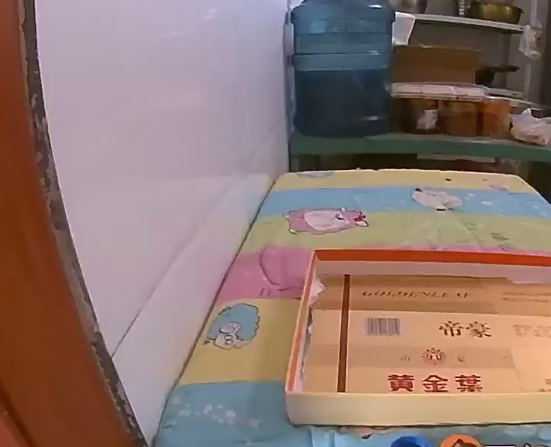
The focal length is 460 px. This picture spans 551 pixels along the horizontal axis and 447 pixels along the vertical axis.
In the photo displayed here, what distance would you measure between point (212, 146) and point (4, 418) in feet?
1.302

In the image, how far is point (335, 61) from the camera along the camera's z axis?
1143mm

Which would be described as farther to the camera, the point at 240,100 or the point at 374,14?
the point at 374,14

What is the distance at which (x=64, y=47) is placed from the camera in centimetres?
24.1

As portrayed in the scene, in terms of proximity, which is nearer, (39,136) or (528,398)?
(39,136)

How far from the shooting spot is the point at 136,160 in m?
0.344

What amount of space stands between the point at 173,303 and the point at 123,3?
0.255 metres

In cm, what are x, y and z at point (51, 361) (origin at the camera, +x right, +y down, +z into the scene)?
(-12.8, 6.7, 22.8)

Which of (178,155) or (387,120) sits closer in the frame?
(178,155)

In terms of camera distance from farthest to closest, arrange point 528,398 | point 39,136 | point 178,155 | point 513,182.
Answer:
point 513,182
point 178,155
point 528,398
point 39,136

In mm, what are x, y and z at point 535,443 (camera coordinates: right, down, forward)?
(182, 150, 260)

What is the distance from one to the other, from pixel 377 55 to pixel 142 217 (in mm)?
962

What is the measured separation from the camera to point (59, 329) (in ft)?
0.782

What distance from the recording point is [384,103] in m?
1.186

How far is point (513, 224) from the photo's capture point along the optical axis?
0.625 m

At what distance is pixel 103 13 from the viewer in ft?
0.916

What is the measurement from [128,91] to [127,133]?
32mm

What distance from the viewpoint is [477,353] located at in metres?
0.355

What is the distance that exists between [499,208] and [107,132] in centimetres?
61.4

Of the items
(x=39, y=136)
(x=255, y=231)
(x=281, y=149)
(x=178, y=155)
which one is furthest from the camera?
(x=281, y=149)

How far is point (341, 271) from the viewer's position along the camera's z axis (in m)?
0.504

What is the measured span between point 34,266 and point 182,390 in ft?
0.616

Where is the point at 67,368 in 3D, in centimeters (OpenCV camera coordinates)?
(-12.4, 7.5, 24.0)
